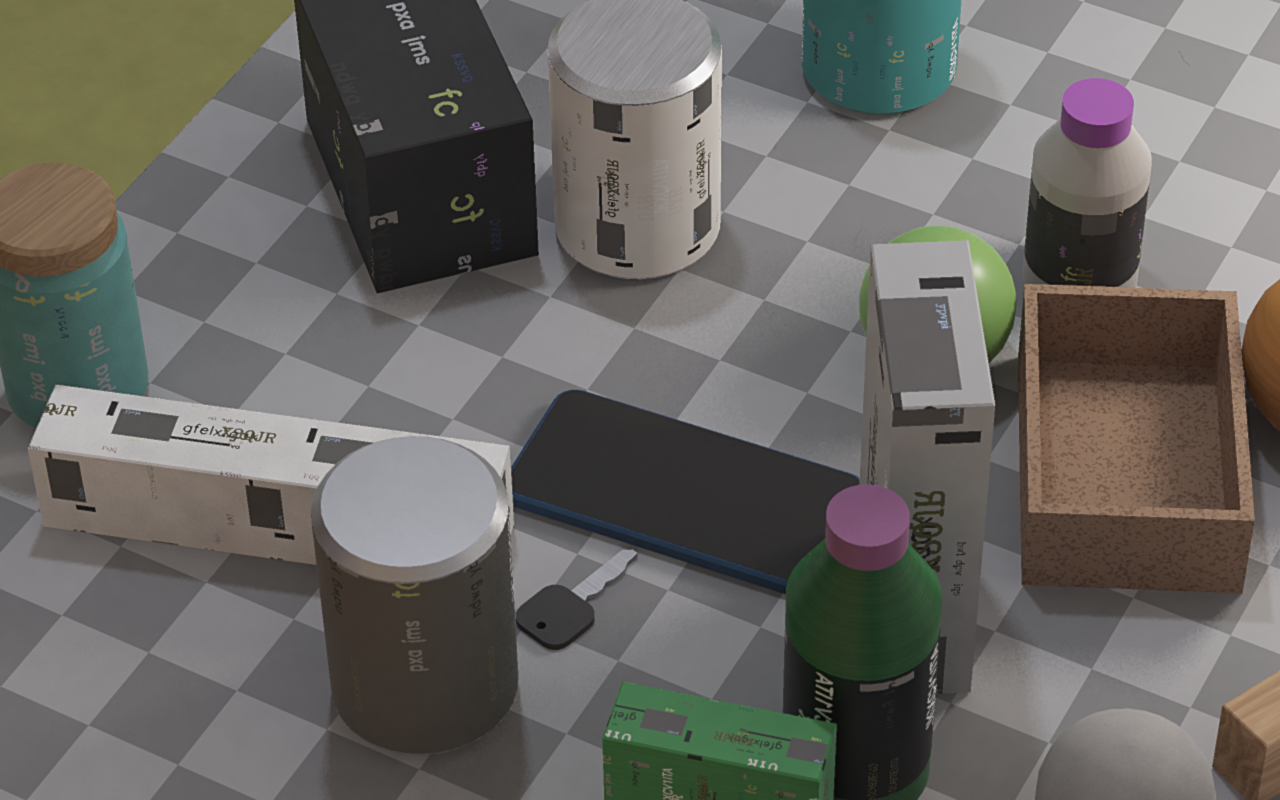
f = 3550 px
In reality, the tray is 0.3ft wide.
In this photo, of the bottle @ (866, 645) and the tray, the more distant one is the tray.
